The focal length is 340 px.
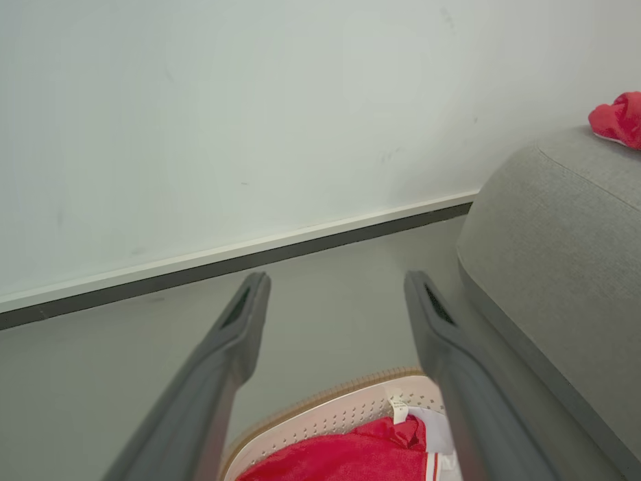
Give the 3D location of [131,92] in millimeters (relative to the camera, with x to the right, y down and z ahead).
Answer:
(-248, -195, 448)

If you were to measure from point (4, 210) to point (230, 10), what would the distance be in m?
0.42

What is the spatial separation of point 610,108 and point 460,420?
55.1cm

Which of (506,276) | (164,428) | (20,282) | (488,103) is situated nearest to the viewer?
(164,428)

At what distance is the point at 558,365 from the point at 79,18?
2.424 feet

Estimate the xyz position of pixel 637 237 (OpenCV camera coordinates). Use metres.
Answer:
(0.340, -0.004, 0.337)

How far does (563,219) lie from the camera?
39.8cm

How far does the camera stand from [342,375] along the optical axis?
0.54 metres

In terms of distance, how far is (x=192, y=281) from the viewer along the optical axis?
67.7cm

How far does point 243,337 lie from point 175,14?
1.559 feet

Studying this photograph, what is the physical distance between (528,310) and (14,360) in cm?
81.6

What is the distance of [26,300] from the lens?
1.827 ft

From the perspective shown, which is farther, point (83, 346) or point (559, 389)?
point (83, 346)

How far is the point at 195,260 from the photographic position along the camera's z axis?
64.0 cm

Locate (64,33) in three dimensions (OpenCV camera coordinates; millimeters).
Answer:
(-294, -239, 386)

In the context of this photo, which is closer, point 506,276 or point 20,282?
point 506,276

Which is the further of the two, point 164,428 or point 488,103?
point 488,103

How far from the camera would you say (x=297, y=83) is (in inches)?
20.44

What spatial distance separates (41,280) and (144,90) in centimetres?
37.4

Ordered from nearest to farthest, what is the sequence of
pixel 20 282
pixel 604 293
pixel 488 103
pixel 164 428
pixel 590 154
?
pixel 164 428
pixel 604 293
pixel 590 154
pixel 20 282
pixel 488 103

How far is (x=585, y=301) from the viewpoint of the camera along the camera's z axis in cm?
38.0

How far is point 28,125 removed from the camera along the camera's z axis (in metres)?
0.43

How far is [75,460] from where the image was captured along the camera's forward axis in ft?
1.42
